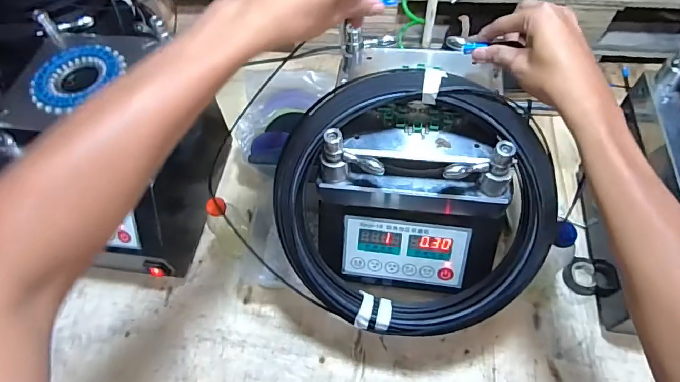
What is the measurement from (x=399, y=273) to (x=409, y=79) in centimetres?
24.7

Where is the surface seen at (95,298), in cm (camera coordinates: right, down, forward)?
(-39.9, 17.5, 68.9)

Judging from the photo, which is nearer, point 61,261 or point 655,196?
point 61,261

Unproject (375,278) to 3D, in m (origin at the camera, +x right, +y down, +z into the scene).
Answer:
(0.047, 0.115, 0.560)

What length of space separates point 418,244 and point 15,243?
404mm

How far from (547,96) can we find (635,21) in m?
0.86

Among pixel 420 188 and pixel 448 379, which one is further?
pixel 448 379

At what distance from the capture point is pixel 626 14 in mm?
981

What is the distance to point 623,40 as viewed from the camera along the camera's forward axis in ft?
3.13

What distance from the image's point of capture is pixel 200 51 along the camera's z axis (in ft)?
0.98

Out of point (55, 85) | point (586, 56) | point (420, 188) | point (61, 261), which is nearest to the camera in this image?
point (61, 261)

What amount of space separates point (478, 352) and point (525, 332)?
7.6 centimetres

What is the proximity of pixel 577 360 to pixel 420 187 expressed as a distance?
1.174 ft

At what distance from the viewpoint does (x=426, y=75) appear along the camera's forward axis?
434 mm

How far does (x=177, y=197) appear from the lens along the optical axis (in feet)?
2.34

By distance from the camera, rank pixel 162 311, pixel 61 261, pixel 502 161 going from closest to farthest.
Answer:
pixel 61 261 < pixel 502 161 < pixel 162 311

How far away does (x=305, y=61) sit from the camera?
966 millimetres

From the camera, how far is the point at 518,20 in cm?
40.7

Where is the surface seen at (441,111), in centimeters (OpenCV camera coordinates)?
(11.4, -8.9, 47.7)

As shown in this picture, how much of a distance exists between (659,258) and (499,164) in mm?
161

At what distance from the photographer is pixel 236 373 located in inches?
23.90

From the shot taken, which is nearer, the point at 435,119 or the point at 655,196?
the point at 655,196

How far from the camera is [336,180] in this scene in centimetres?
48.8
